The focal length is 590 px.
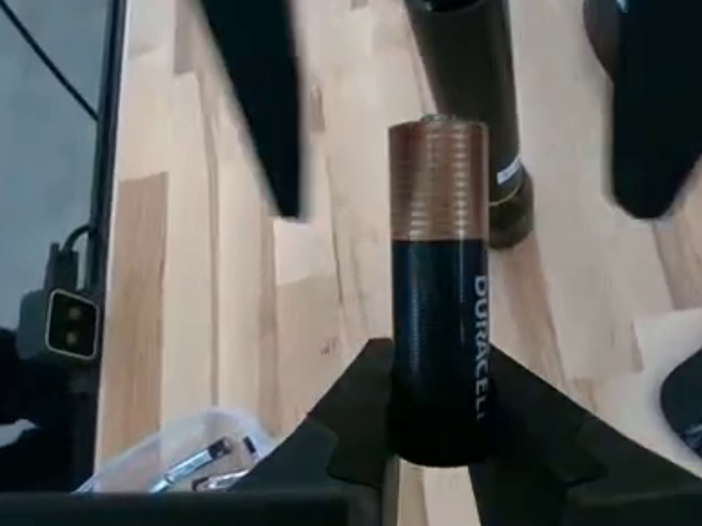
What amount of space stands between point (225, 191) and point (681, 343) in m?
0.33

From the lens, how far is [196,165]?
474 mm

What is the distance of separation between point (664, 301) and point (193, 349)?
306 mm

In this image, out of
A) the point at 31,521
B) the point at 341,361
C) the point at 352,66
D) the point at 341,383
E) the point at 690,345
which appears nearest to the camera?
the point at 31,521

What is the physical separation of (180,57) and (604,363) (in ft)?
1.39

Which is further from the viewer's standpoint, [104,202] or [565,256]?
[104,202]

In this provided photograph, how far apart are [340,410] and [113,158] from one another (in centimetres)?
48.3

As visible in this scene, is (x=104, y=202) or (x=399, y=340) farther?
(x=104, y=202)

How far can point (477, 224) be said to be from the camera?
8.6 centimetres

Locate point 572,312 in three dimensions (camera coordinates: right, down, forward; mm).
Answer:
(133, 30, 348)

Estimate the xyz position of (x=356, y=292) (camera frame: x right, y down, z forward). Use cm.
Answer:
(0.4, 2.0, 39.4)

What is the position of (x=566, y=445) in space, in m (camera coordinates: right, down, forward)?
(0.025, 0.021, 0.065)

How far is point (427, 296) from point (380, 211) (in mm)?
329

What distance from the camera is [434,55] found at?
216mm

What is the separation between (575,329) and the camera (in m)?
0.34

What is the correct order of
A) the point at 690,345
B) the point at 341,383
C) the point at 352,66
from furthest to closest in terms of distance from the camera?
the point at 352,66, the point at 690,345, the point at 341,383

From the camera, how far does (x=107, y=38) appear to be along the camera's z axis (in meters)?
0.56

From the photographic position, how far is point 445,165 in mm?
84

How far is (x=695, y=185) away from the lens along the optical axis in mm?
353

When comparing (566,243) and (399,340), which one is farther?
(566,243)

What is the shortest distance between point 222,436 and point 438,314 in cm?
33.2

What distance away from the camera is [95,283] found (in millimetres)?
460

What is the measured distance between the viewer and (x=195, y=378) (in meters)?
0.41
